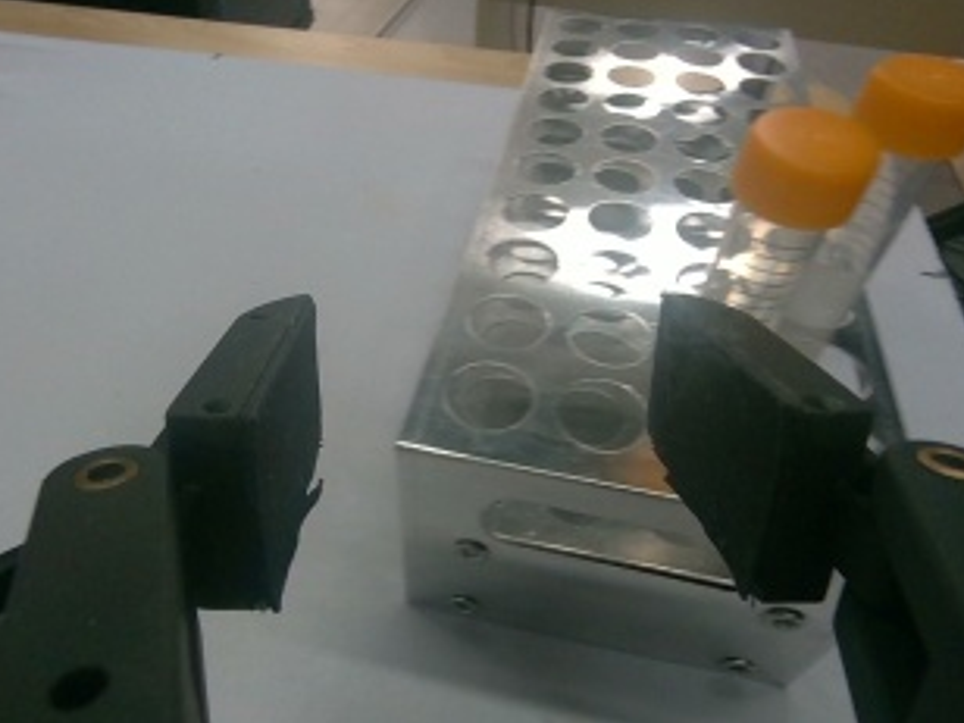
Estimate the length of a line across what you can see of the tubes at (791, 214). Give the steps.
True size ≈ 1.7 cm
Endpoints: (733, 185), (826, 231)
Size in the image = sqrt((826 - 733)^2 + (231 - 185)^2) = 104 px
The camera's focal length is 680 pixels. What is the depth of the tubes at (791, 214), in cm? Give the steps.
Depth = focal length * true size / size in the image = 680 * 1.7 / 104 = 11.1 cm
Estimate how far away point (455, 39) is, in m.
2.132
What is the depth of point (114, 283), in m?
0.282
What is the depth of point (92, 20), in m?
0.522
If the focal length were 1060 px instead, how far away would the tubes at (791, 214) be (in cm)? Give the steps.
Depth = focal length * true size / size in the image = 1060 * 1.7 / 104 = 17.3 cm
